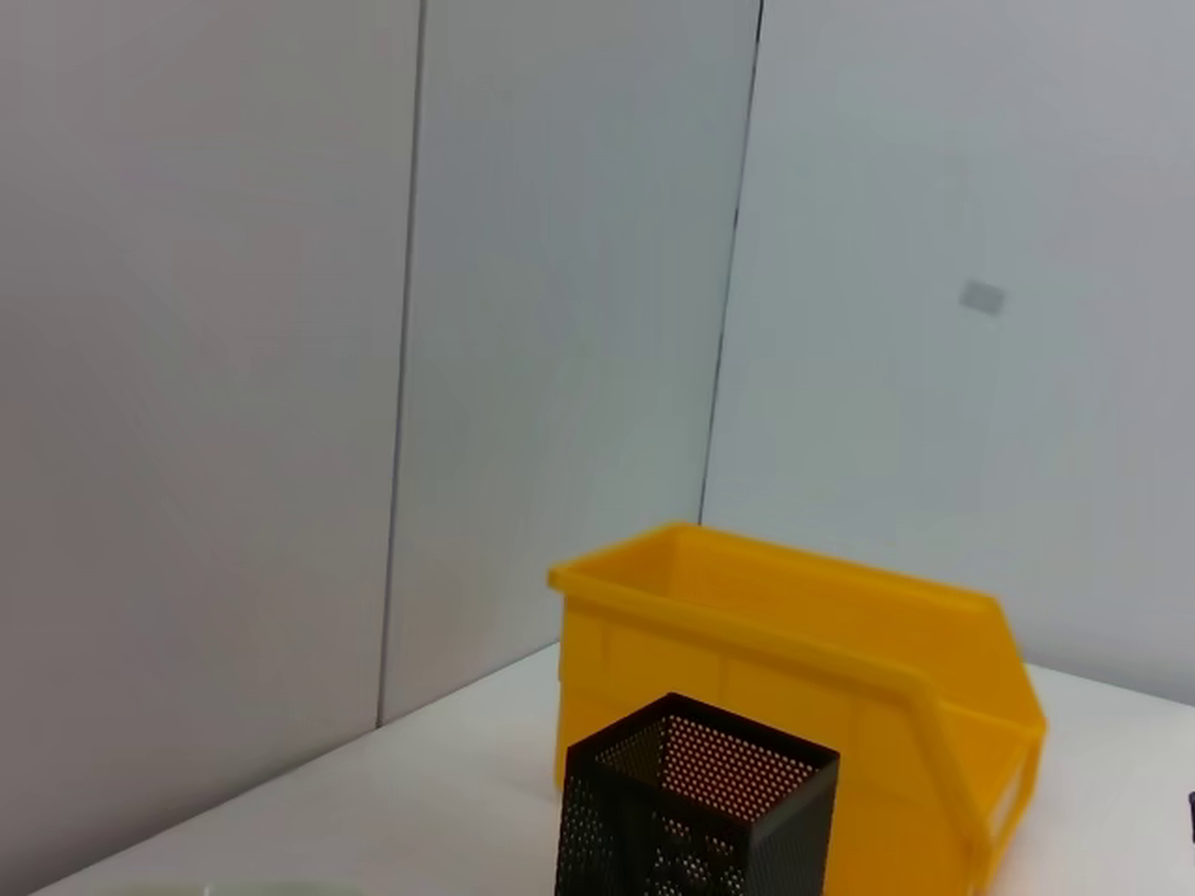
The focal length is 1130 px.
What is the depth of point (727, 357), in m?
0.953
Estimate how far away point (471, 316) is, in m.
0.642
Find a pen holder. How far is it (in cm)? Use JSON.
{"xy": [691, 805], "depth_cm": 36.2}
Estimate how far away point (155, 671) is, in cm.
50.4
